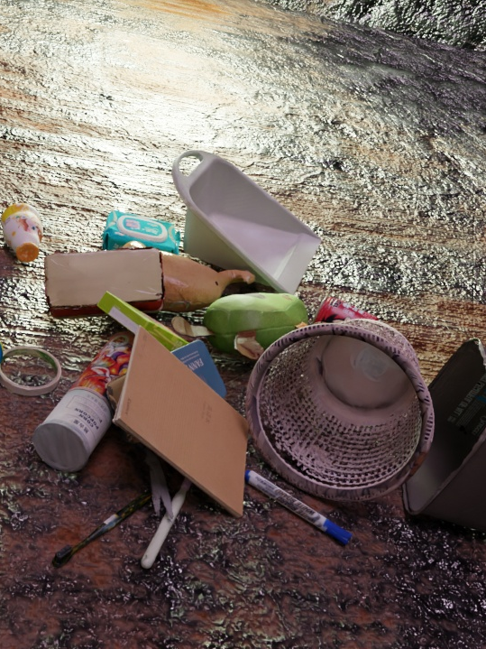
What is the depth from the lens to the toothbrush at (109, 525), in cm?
92.6
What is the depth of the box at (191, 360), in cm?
104.4
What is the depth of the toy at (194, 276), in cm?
128.2
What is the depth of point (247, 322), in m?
1.161
